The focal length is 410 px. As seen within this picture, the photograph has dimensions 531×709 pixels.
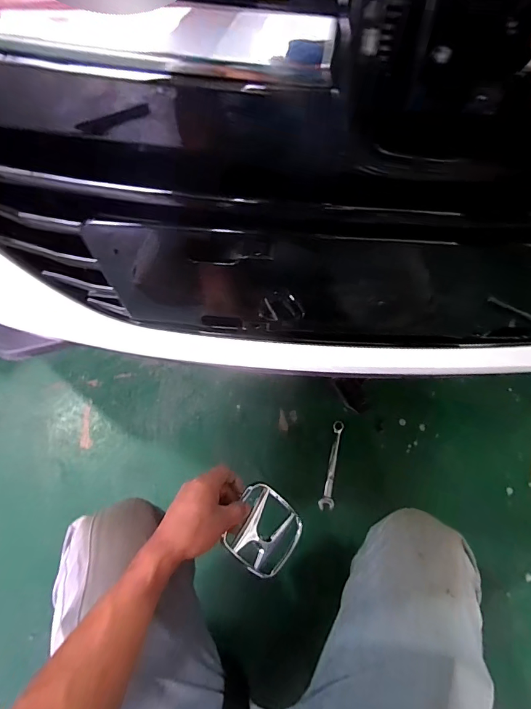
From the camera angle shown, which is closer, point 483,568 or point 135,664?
point 135,664

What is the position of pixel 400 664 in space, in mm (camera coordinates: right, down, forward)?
(149, 342, 455)

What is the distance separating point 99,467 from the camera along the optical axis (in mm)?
846

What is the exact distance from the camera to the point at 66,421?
0.877 m

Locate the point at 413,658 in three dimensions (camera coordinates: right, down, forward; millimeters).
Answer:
(163, 334, 453)

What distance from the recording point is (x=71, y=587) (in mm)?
463

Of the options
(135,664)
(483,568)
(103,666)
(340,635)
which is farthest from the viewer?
(483,568)

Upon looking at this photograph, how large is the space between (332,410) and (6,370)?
72.6 cm

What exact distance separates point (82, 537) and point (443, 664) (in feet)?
1.394

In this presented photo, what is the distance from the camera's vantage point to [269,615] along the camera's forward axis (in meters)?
0.763

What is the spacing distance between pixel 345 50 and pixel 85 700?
1.666ft

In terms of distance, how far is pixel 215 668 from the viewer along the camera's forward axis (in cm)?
47.0

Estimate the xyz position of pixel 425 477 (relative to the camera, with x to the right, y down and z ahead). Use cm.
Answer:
(33.4, 25.6, 85.8)

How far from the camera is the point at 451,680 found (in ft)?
1.411

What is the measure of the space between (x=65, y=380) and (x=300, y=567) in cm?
62.9

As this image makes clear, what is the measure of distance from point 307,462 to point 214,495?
0.399 m

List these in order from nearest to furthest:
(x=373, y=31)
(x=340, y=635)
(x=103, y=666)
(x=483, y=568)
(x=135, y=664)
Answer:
(x=373, y=31), (x=103, y=666), (x=135, y=664), (x=340, y=635), (x=483, y=568)

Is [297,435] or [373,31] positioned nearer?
[373,31]

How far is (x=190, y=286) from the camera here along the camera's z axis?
0.610m

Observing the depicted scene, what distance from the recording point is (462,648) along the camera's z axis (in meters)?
0.453

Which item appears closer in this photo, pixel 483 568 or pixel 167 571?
pixel 167 571

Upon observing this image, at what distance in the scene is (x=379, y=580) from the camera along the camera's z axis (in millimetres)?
529

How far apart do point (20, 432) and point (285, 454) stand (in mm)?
559
